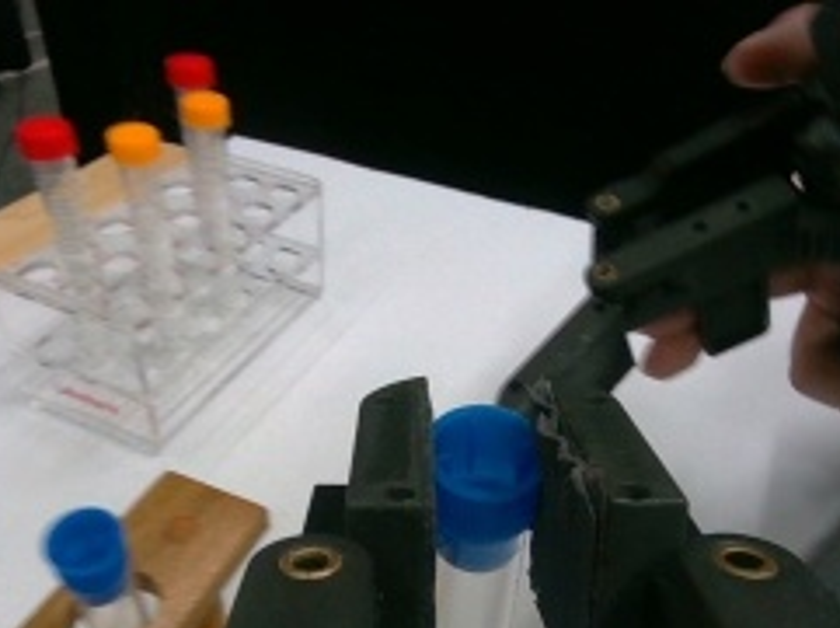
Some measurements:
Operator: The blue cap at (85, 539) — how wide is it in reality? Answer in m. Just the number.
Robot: 0.016
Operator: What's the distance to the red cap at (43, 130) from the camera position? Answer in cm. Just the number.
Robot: 30.5
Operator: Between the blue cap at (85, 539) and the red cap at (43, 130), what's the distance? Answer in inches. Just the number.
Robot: 8.6
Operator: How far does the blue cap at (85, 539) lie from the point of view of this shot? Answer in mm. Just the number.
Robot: 161
